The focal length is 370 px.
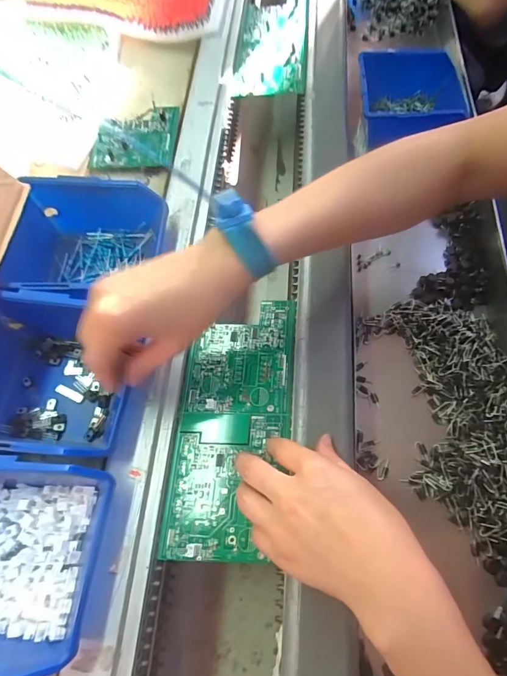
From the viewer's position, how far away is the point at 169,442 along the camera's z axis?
0.318 metres

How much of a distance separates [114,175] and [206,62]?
210mm

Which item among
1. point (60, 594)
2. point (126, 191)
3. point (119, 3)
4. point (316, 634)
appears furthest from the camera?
point (119, 3)

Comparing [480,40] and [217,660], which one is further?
[480,40]

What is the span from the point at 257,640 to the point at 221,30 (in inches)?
28.46

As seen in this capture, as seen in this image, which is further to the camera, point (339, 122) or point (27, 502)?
point (339, 122)

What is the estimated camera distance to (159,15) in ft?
1.931

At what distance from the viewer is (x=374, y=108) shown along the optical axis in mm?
500

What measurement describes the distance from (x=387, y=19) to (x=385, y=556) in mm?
746

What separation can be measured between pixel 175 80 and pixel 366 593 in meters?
0.626

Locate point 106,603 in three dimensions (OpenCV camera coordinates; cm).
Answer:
(-9.8, 18.6, 27.1)

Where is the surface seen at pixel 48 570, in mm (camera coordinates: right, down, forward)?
(-143, 169, 288)

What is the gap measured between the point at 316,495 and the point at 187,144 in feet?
1.343

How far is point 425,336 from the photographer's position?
0.355 metres

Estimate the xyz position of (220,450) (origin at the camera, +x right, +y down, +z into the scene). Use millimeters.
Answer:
(-23, 94, 310)

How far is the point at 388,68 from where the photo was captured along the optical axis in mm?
465

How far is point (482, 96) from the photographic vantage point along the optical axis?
0.775m

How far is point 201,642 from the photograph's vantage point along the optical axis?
0.340 m

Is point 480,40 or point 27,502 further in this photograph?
point 480,40

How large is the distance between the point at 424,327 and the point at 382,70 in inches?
13.65

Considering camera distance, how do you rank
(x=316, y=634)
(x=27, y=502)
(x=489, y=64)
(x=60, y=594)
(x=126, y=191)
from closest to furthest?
1. (x=316, y=634)
2. (x=60, y=594)
3. (x=27, y=502)
4. (x=126, y=191)
5. (x=489, y=64)

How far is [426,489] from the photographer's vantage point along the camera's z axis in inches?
12.06

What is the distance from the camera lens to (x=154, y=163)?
0.459m
